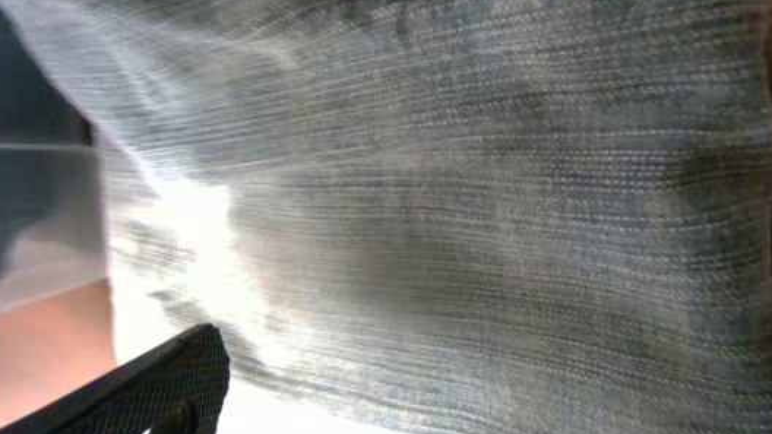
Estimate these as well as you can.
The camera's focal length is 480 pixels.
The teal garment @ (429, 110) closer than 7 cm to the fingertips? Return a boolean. true
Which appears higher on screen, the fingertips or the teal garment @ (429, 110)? the teal garment @ (429, 110)
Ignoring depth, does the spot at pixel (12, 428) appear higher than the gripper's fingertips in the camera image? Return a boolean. false
